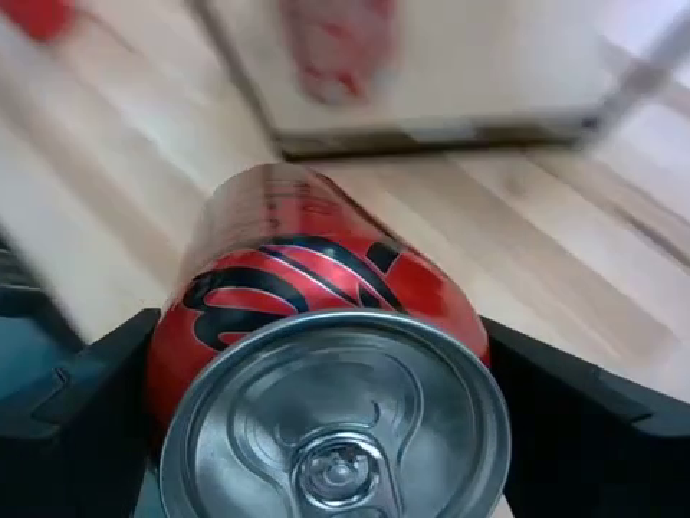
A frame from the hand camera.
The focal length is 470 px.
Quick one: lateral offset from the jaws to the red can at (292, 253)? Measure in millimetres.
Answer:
Left 8 mm.
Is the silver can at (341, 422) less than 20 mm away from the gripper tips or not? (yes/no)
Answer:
No.
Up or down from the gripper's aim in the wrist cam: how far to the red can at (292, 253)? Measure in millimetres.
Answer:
Up 30 mm.
